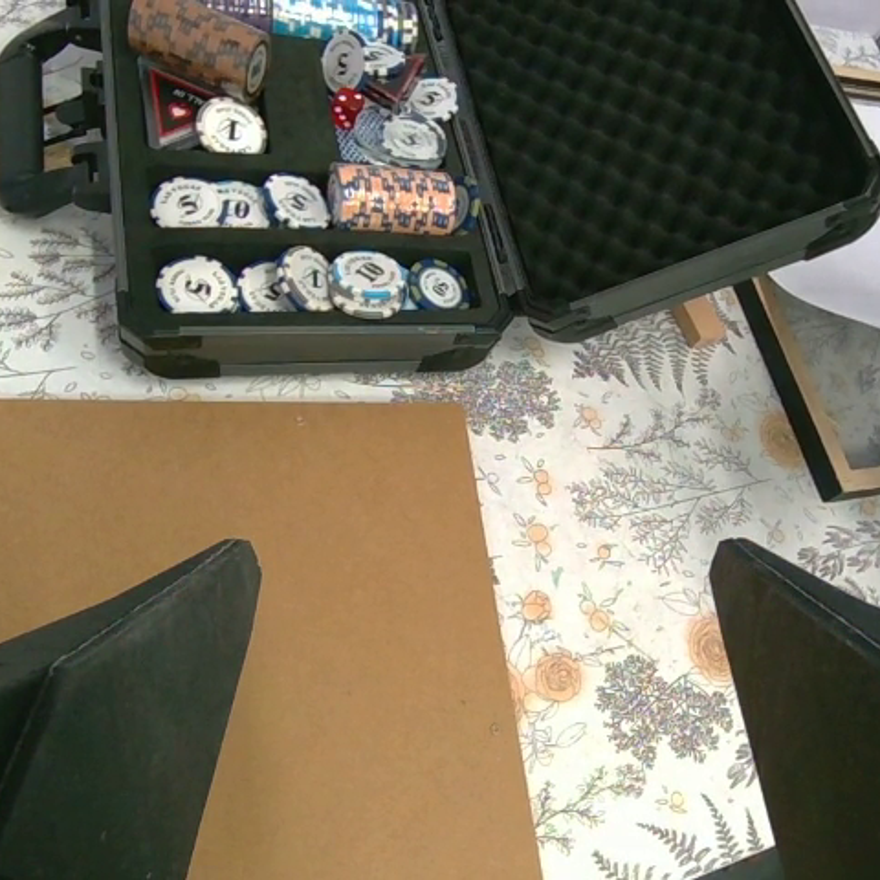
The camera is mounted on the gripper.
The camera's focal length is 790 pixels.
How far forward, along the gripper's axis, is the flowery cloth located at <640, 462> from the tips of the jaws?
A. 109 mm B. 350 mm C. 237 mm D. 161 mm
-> C
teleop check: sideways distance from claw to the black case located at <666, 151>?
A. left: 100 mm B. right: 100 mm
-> B
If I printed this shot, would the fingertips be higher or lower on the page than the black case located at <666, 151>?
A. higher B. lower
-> B
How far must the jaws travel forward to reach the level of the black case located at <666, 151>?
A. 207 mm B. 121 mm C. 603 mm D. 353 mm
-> D
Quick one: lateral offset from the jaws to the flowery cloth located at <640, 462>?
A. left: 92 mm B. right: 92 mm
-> B
